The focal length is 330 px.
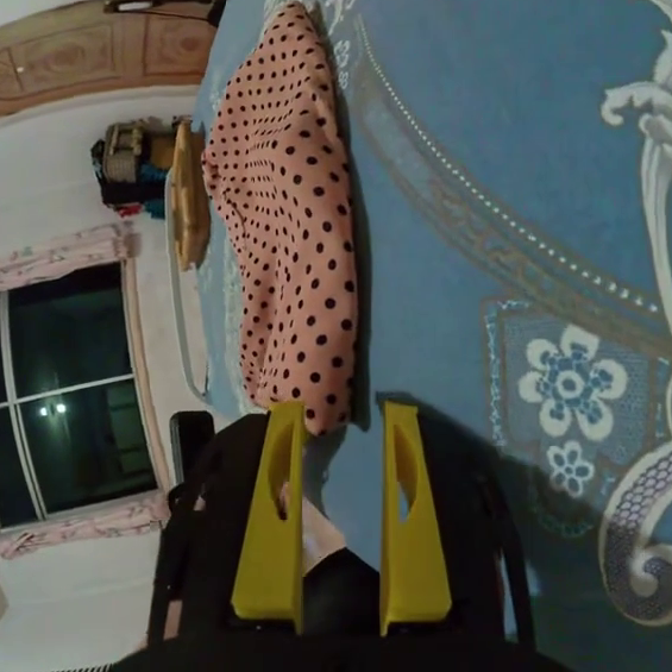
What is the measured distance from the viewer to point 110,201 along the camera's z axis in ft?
9.126

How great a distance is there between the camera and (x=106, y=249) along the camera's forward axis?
3.064 meters

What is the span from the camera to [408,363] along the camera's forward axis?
20.7 centimetres

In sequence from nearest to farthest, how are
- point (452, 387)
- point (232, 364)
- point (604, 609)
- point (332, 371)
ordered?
1. point (604, 609)
2. point (452, 387)
3. point (332, 371)
4. point (232, 364)

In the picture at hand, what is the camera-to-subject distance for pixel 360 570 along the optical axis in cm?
26.5

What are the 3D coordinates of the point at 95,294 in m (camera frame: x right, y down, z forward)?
(-2.655, -0.600, 3.231)

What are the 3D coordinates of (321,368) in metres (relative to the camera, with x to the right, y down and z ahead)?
(-0.010, 0.022, 0.238)

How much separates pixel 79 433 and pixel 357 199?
417.7cm

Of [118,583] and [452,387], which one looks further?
[118,583]

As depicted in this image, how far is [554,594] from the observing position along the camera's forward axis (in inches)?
3.98

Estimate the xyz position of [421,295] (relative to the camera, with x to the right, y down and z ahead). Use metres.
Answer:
(0.049, -0.025, 0.193)

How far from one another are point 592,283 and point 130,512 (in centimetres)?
397.5

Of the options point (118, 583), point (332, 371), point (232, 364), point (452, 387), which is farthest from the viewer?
point (118, 583)

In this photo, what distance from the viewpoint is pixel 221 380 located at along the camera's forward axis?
1.037 metres

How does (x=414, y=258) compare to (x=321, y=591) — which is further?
(x=321, y=591)

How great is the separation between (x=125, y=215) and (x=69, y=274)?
89.7cm

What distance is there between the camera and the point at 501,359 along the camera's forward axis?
0.475 ft

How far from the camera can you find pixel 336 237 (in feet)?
0.781

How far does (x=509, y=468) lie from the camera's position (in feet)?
0.447

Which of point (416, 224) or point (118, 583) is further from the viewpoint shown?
point (118, 583)

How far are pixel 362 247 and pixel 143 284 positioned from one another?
12.172ft

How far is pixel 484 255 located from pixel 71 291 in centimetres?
424.8

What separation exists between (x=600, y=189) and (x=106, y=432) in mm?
4219
